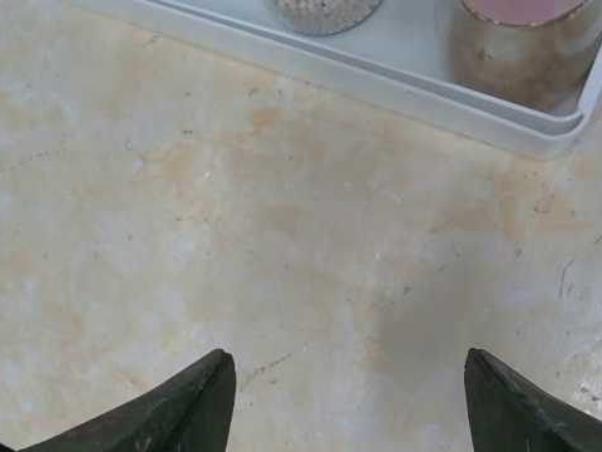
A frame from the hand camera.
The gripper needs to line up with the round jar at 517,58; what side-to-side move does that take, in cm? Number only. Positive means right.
+5.6

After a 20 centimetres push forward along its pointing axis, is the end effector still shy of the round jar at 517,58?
no

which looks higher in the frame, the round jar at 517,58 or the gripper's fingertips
the round jar at 517,58

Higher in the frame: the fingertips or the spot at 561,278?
the spot at 561,278

